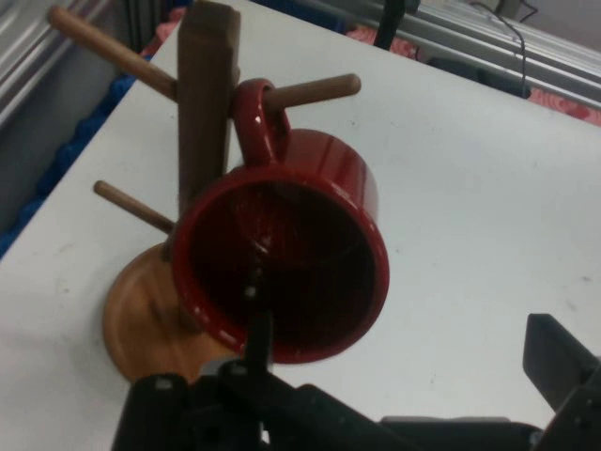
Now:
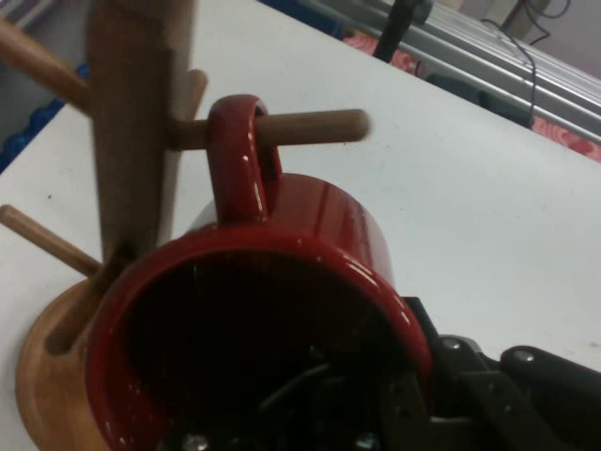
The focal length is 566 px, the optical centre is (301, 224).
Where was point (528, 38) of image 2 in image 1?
[518, 16]
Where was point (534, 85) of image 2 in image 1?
[524, 58]
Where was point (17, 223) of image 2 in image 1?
[109, 193]
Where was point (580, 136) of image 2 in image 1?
[577, 103]
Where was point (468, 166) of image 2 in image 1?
[464, 134]
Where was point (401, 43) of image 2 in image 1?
[398, 31]
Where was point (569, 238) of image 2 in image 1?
[559, 189]
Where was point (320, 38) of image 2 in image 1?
[325, 34]
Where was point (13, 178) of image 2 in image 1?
[79, 175]
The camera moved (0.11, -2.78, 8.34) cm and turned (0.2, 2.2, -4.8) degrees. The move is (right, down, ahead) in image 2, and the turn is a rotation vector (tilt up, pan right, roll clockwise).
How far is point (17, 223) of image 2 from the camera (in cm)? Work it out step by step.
Match in image 1: (109, 193)
Lens distortion: small
Without the rotation = (109, 193) rotated by (-0.2, -2.2, 4.8) degrees = (88, 177)
Shift in x = 88 − 17 = 71 px
Pixels from centre = 88 − 301 = -213 px
Depth = (focal length × move right − pixels from centre × move ahead) / shift = (566 × 0.11 − (-213) × 8.34) / 71 = (62.26 − (-1776.42)) / 71 = 1838.68 / 71 = 25.9 cm
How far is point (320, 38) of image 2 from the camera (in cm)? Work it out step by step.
Match in image 1: (325, 34)
Lens distortion: small
Without the rotation = (325, 34) rotated by (-0.2, -2.2, 4.8) degrees = (319, 38)
Shift in x = 319 − 320 = -1 px, too small to triangulate
Depth by eye ≈ 63.7 cm
